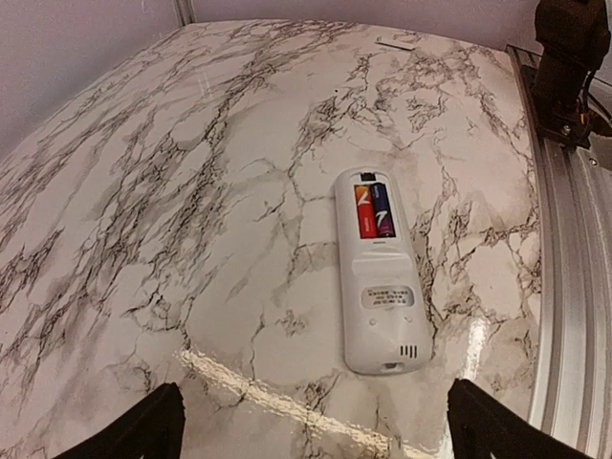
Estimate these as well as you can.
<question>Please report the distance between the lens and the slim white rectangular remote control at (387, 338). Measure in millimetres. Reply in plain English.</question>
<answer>Somewhere near 149 millimeters.</answer>
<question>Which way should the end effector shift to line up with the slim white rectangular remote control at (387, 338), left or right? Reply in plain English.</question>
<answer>Right!</answer>
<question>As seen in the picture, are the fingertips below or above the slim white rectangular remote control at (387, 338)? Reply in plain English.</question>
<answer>The fingertips appear below the slim white rectangular remote control at (387, 338) in the picture.</answer>
